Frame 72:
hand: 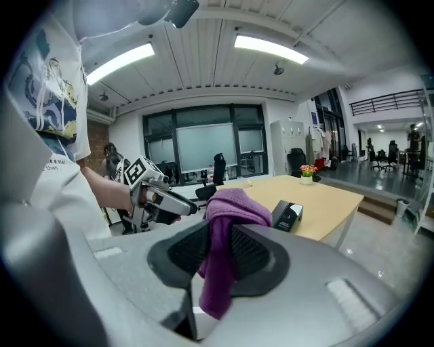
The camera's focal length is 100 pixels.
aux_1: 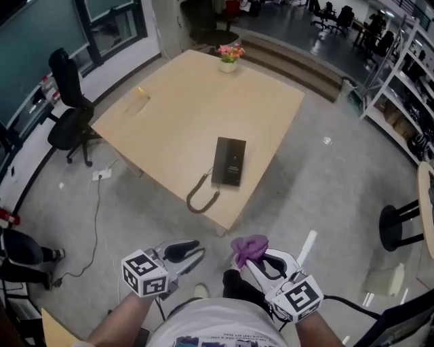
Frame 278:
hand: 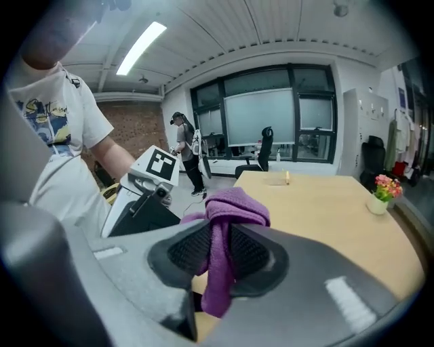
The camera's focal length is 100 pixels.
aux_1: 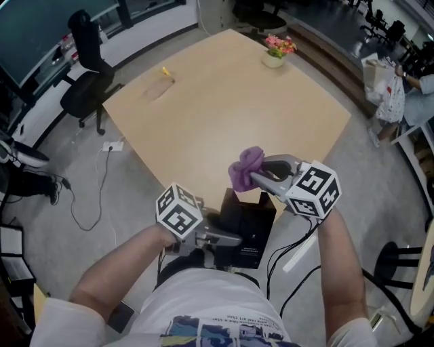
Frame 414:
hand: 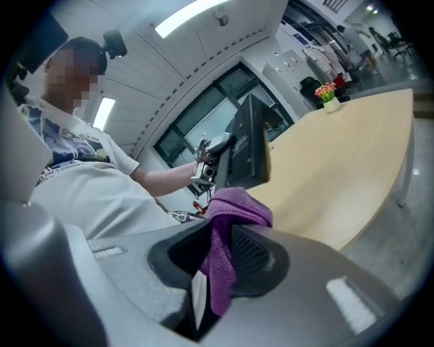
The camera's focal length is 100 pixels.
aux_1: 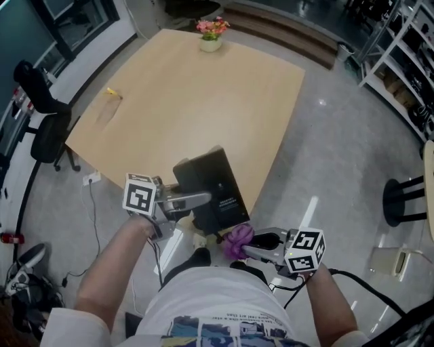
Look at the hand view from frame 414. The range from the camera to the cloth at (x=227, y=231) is 0.09 meters.
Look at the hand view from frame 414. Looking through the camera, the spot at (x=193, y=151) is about 2.67 meters away.
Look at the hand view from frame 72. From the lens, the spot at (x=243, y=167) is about 2.90 meters away.
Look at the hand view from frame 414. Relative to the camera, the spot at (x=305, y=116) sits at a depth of 0.80 meters.
